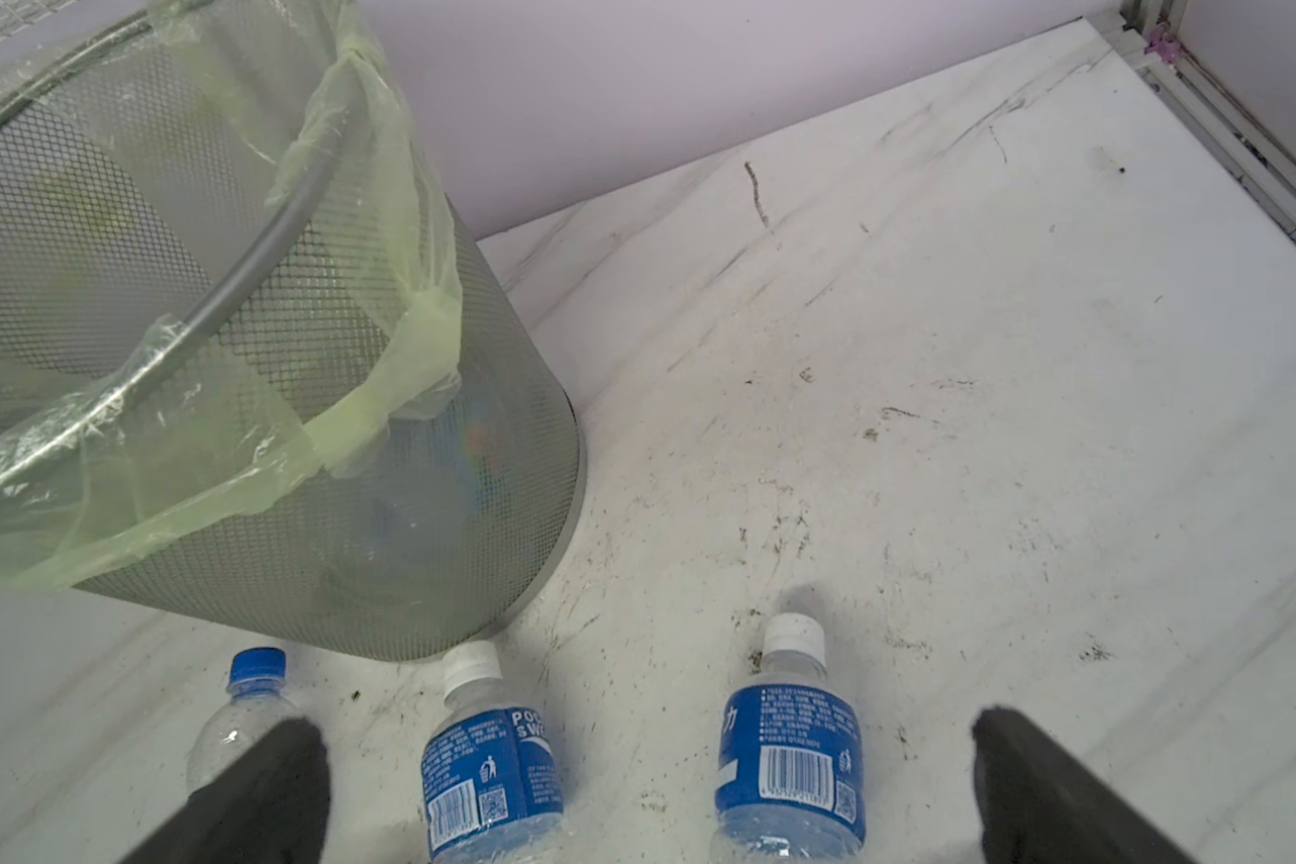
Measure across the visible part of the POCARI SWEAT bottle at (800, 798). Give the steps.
Real span ~ 6.0 cm
Edge pixels: (715, 798), (863, 798)
Apparent span = 863 - 715 = 148 px
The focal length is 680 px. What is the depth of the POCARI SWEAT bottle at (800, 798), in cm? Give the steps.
Distance = focal length * real span / apparent span = 680 * 6.0 / 148 = 27.6 cm
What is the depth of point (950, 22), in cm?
53.8
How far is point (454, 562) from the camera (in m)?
0.341
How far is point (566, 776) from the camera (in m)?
0.366
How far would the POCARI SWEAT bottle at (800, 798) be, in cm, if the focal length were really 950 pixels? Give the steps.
Distance = focal length * real span / apparent span = 950 * 6.0 / 148 = 38.5 cm
